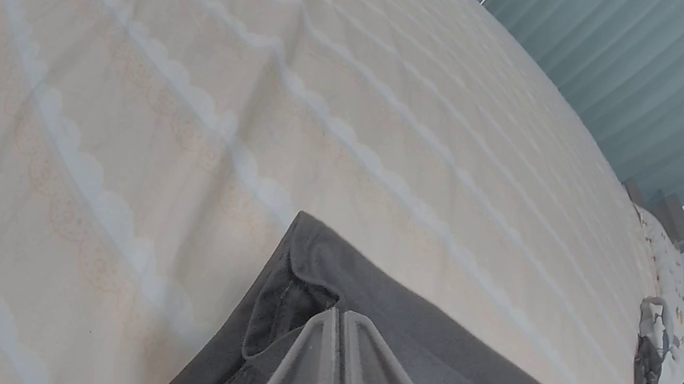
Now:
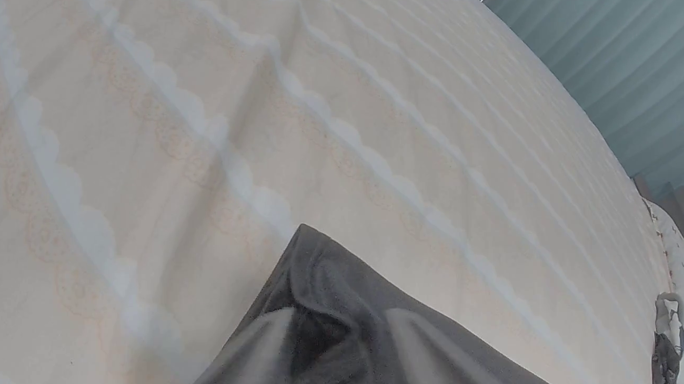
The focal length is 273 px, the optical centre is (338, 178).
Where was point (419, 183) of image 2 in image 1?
[408, 179]
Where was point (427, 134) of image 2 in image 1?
[418, 134]
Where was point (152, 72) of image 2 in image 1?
[166, 69]
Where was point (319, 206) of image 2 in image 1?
[316, 196]
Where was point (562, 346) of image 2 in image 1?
[541, 338]
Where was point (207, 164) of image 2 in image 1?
[218, 155]
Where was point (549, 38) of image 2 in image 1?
[547, 42]
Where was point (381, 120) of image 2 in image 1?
[376, 119]
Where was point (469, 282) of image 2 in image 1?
[451, 272]
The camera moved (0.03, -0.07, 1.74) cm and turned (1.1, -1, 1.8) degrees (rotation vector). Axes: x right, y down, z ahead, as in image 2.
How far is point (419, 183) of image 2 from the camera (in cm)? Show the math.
Same point in image 1: (408, 179)
Lens distortion: small
Corrected for the turn = (408, 179) rotated by (-1.1, 1, -1.8) degrees = (413, 182)
Parallax in x = 413 - 419 = -6 px, too small to triangulate
Depth by eye ~ 19.2 cm
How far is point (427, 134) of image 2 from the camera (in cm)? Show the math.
Same point in image 1: (418, 134)
Lens distortion: small
Corrected for the turn = (418, 134) rotated by (-1.1, 1, -1.8) degrees = (422, 137)
Parallax in x = 422 - 427 = -5 px, too small to triangulate
Depth by eye ~ 22.6 cm
